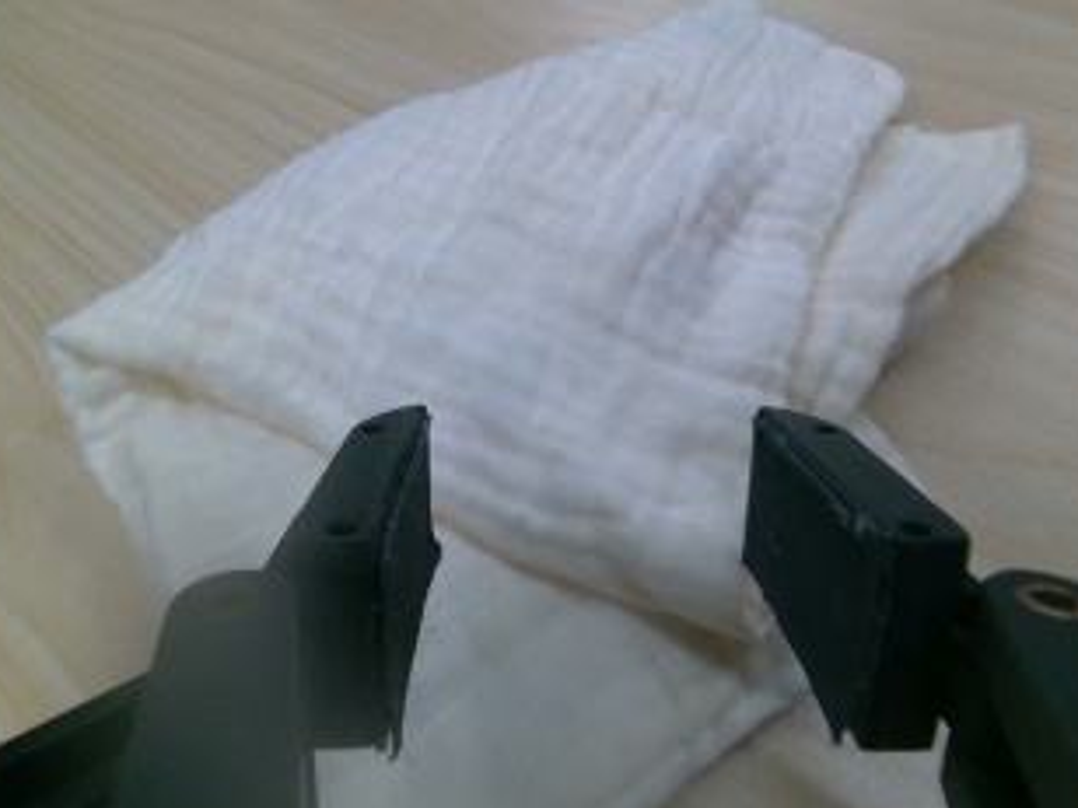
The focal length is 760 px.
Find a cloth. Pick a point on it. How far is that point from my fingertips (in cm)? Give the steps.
Where the fingertips would meet: pixel (584, 463), depth ≈ 11.2 cm
Cloth: pixel (614, 250), depth ≈ 13.0 cm
Ahead = object depth - fingertip depth = 13.0 - 11.2 = 1.8 cm
Right of the fingertips ≈ 0.7 cm
Down from the fingertips ≈ -3.5 cm
Straight-line distance = √(ahead² + right² + down²) = √(1.8² + 0.7² + (-3.5)²) = 4.0 cm
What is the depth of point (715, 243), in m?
0.134
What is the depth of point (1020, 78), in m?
0.175
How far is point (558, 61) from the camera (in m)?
0.159
